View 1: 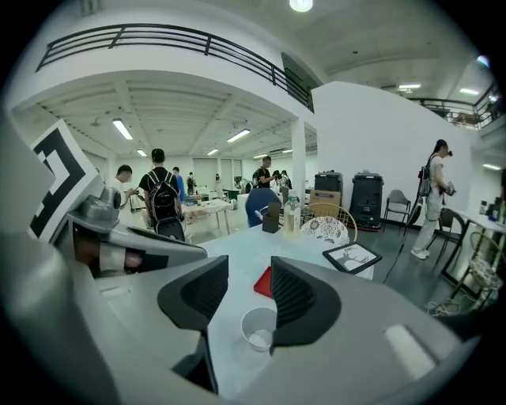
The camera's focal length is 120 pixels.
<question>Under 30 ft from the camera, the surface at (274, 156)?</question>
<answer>yes</answer>
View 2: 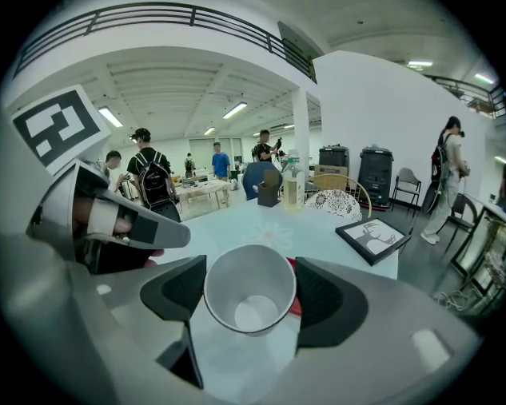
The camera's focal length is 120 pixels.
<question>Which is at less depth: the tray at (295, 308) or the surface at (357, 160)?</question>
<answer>the tray at (295, 308)</answer>
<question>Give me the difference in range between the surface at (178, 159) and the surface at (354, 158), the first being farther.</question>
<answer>approx. 9.3 ft</answer>
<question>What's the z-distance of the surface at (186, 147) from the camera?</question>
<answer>approx. 15.9 ft</answer>
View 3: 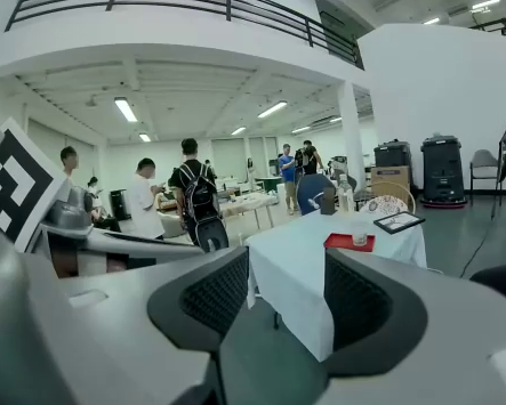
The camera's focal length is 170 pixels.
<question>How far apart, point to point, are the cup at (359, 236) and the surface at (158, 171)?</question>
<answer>approx. 21.4 ft</answer>
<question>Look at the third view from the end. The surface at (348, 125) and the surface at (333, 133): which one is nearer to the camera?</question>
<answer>the surface at (348, 125)</answer>
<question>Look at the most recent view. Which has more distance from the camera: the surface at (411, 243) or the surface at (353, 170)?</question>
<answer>the surface at (353, 170)</answer>
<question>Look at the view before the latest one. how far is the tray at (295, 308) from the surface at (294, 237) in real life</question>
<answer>approx. 0.6 ft</answer>
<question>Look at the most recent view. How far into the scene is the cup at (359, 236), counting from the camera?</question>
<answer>approx. 1.9 ft</answer>
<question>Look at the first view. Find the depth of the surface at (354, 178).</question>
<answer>approx. 6.0 ft</answer>
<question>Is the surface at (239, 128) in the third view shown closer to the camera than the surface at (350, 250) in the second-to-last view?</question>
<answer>no</answer>
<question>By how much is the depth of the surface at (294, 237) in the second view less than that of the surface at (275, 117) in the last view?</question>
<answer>15.9 ft</answer>
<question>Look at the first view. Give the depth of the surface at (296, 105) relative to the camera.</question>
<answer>approx. 7.2 ft</answer>
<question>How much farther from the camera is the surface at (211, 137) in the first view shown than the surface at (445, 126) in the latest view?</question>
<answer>7.9 ft</answer>
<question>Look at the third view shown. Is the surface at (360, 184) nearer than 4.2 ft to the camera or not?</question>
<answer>no</answer>
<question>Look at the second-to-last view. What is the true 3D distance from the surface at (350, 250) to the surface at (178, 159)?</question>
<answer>approx. 20.5 ft</answer>
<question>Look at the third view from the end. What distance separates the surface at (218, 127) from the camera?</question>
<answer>approx. 10.5 ft</answer>
